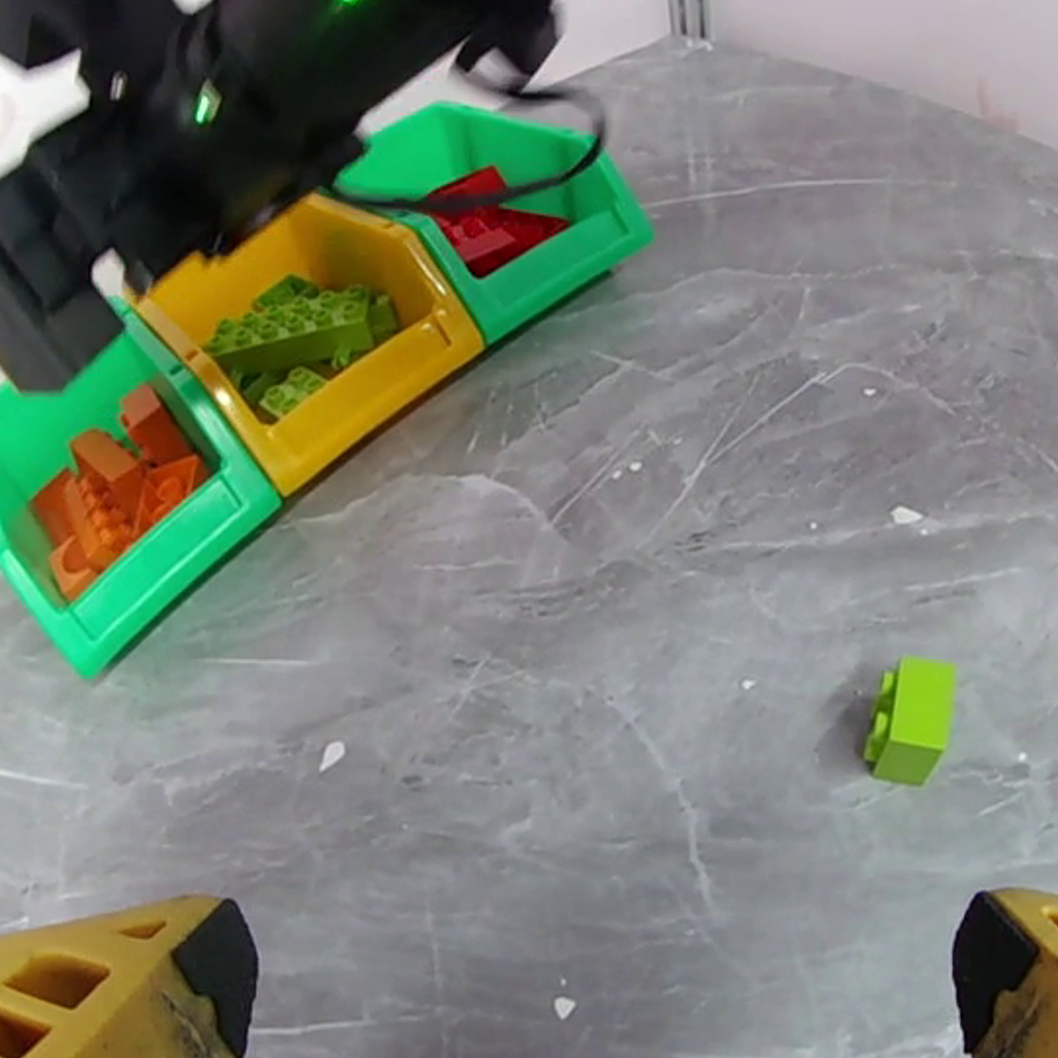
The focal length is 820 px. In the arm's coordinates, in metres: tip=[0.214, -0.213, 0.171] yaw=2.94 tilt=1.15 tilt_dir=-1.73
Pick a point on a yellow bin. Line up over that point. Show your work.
Yellow bin: pixel (341, 247)
Going straight down, the gripper lands at: (667, 1035)
Gap right in the picture: about -0.155 m
Gap up in the picture: about 0.357 m
Picture right, in the arm's axes = (cos(yaw), sin(yaw)) = (cos(2.94), sin(2.94)) = (-0.980, 0.200)
Picture up, in the arm's axes = (-sin(yaw), cos(yaw)) = (-0.200, -0.980)
Move = gap right * picture right + gap up * picture up = -0.155 * (-0.980, 0.200) + 0.357 * (-0.200, -0.980) = (0.081, -0.381) m
Target = tip + move = (0.214, -0.213) + (0.081, -0.381) = (0.295, -0.594) m
Length of the move = sqrt(0.081^2 + (-0.381)^2) = 0.390 m
Lined up before moving (within 0.02 m)? 0.390 >= 0.02, so no
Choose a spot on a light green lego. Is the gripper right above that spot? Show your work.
Light green lego: pixel (912, 726)
Going straight down, the gripper lands at: (667, 1035)
Gap right in the picture: about 0.082 m
Gap up in the picture: about 0.088 m
Picture right, in the arm's axes = (cos(yaw), sin(yaw)) = (cos(2.94), sin(2.94)) = (-0.980, 0.200)
Picture up, in the arm's axes = (-sin(yaw), cos(yaw)) = (-0.200, -0.980)
Move = gap right * picture right + gap up * picture up = 0.082 * (-0.980, 0.200) + 0.088 * (-0.200, -0.980) = (-0.098, -0.070) m
Target = tip + move = (0.214, -0.213) + (-0.098, -0.070) = (0.116, -0.283) m
Length of the move = sqrt((-0.098)^2 + (-0.070)^2) = 0.120 m
Lined up (within 0.02 m)? 0.120 >= 0.02, so no
